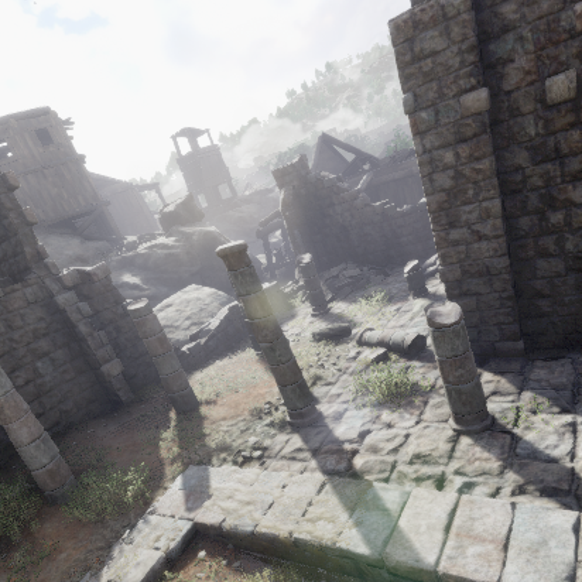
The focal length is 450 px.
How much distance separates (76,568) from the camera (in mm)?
6821

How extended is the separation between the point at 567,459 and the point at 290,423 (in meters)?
5.13

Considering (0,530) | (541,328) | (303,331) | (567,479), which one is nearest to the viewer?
(567,479)

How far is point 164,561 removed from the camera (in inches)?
252

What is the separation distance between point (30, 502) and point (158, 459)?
2.41 m

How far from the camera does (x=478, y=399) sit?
7080 mm

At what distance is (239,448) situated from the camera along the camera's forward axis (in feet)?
29.6

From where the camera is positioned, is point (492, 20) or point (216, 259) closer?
point (492, 20)

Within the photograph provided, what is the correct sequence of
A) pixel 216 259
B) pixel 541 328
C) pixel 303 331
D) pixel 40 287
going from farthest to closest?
1. pixel 216 259
2. pixel 303 331
3. pixel 40 287
4. pixel 541 328

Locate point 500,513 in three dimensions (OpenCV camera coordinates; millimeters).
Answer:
(2523, 2678, 5043)

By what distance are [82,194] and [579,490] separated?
30194 millimetres

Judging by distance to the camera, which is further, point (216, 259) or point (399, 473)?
point (216, 259)

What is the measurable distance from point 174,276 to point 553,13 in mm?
20339

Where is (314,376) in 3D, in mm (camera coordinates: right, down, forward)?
(603, 2226, 11311)

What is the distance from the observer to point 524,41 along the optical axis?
7623 millimetres

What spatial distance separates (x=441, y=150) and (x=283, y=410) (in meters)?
6.19

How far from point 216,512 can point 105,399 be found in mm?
6665

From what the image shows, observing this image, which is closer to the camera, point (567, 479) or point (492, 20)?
point (567, 479)

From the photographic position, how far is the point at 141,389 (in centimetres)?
1303

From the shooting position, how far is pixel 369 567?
17.1 ft

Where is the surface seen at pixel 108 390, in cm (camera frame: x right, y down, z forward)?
(-493, 275, 1210)

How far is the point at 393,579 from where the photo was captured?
5.08 metres

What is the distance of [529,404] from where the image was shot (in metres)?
7.44
